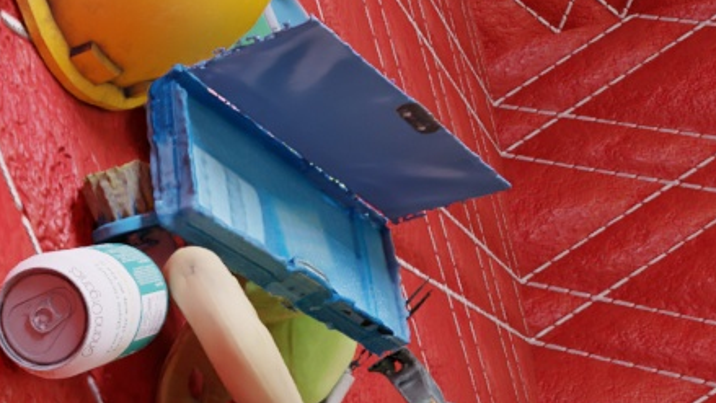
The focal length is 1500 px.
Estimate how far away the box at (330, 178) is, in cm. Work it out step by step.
Endpoints: (148, 102), (508, 185)
Real size ≈ 20.2 cm
Size in the image = √((508 - 148)² + (185 - 102)²) = 369 px
Depth = focal length · real size / size in the image = 1500 · 20.2 / 369 = 82.1 cm
